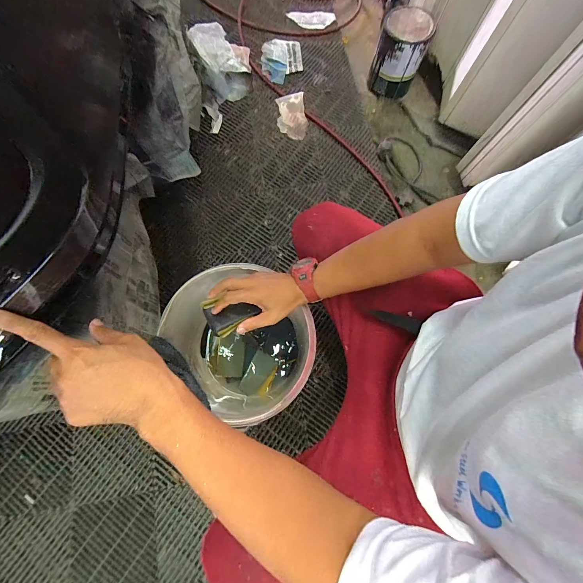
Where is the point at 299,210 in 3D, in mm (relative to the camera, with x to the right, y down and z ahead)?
(22, -266, 968)

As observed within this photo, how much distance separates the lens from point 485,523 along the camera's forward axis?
24.3 cm

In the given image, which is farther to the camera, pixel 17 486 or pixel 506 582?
pixel 17 486

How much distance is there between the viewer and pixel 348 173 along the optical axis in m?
0.998

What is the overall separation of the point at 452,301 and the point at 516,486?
336 millimetres

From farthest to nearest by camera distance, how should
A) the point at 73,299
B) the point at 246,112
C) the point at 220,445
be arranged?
the point at 246,112 > the point at 73,299 > the point at 220,445

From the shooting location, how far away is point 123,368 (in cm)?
31.0

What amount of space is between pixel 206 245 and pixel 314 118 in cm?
58.7

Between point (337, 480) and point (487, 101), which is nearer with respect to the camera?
point (337, 480)

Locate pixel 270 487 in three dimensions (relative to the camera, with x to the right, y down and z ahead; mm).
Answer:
(-21, 179, 280)

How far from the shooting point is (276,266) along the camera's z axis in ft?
3.044

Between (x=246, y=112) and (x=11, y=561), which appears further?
(x=246, y=112)

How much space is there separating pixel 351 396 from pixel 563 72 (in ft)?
2.453

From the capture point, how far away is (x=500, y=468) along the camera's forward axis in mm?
242

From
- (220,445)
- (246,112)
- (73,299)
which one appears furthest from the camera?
(246,112)

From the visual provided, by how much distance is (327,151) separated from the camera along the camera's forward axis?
101.4cm

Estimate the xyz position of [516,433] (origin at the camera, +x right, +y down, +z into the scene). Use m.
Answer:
(0.170, 0.108, 0.238)

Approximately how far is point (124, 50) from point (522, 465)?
0.729 metres

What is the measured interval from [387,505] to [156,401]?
0.355 meters

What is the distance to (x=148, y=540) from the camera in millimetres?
757

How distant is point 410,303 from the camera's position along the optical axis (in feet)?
1.731

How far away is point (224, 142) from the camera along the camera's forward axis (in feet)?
3.298

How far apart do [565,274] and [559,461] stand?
13.8cm
